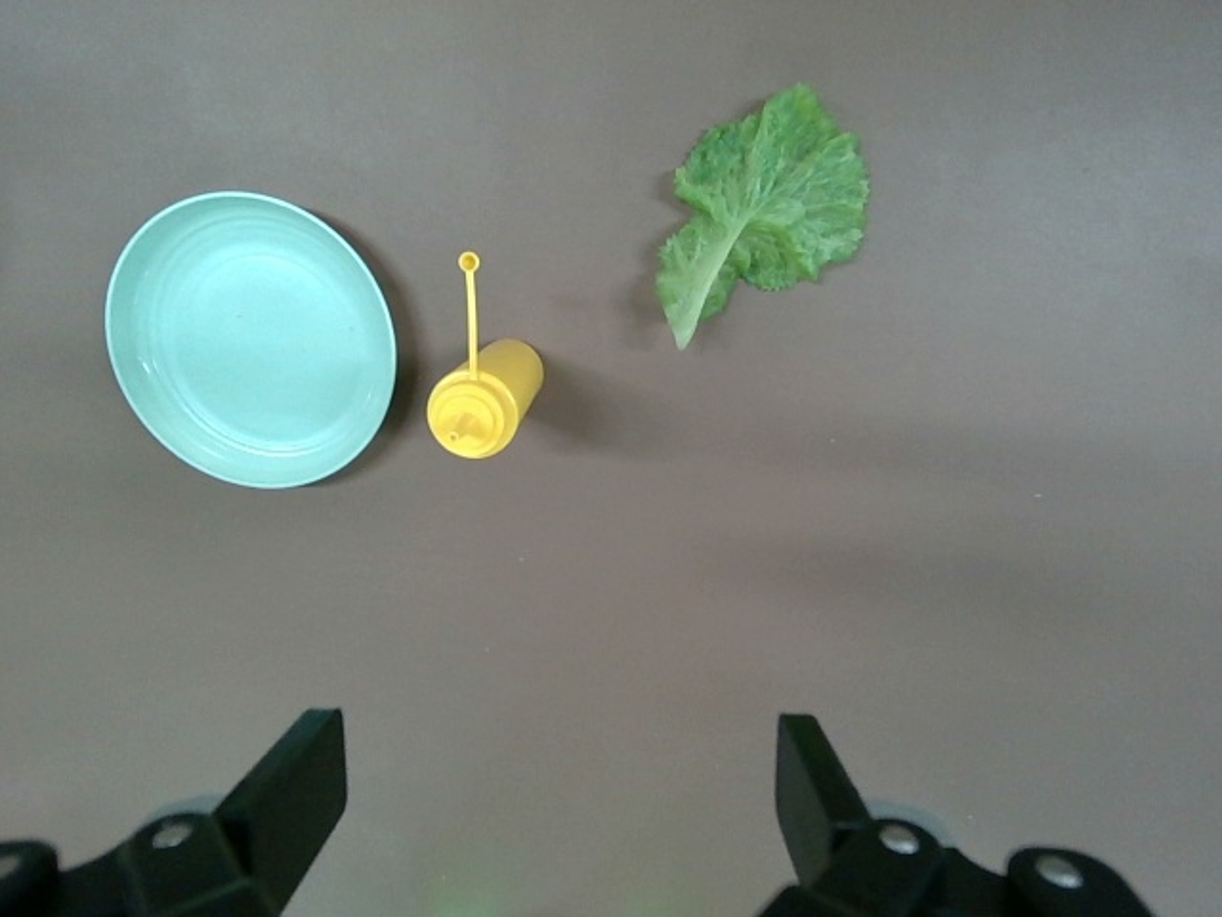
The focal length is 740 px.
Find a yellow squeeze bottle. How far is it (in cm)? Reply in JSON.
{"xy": [478, 405], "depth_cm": 37.3}
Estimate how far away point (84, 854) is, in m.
0.649
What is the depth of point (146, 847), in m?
0.102
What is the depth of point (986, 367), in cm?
50.6
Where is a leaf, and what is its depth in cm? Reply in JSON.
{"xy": [774, 182], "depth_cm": 46.3}
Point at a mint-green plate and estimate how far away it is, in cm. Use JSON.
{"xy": [249, 319], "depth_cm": 51.0}
